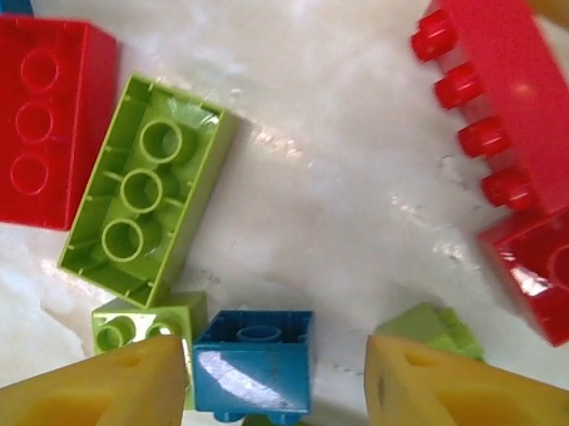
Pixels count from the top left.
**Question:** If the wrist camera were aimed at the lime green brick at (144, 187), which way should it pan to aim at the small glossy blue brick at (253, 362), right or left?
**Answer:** Right

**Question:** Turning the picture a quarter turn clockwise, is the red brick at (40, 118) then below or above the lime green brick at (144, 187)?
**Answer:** Above

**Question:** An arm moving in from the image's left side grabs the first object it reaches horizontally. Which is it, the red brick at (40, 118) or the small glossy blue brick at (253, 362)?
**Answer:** The red brick

